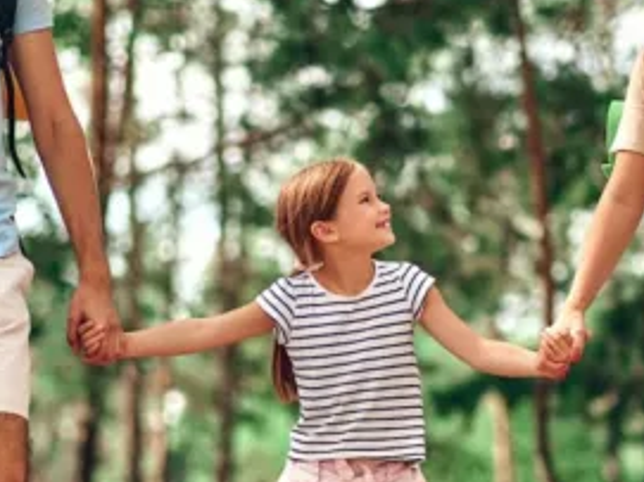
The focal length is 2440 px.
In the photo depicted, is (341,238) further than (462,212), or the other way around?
(462,212)

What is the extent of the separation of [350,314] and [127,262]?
21849mm

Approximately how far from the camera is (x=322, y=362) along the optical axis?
23.3ft

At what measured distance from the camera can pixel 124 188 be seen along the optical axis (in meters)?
27.3

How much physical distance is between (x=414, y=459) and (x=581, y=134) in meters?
15.6

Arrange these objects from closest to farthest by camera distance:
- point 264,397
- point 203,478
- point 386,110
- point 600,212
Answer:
point 600,212 < point 386,110 < point 264,397 < point 203,478

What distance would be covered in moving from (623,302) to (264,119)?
27.8 ft

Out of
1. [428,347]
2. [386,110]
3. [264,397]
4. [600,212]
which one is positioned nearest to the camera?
[600,212]

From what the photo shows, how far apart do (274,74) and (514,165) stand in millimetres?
7037

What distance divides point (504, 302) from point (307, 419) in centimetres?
2329

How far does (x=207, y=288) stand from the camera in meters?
31.0

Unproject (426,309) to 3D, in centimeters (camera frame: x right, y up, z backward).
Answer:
(31, -21, -726)

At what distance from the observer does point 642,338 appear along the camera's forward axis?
70.0 feet

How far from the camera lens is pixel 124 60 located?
28.4 meters

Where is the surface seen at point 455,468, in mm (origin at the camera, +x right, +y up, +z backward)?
(2588, -4437, -47256)

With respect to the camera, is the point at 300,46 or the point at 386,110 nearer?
the point at 300,46

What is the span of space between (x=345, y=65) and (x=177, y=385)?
17.7m

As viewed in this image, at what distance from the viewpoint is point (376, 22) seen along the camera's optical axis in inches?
767

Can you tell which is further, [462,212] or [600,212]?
[462,212]

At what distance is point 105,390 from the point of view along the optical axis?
1037 inches

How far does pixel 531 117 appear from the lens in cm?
2345

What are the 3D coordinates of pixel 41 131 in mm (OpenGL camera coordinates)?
(-771, 300, -6726)

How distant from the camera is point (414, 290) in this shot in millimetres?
7218
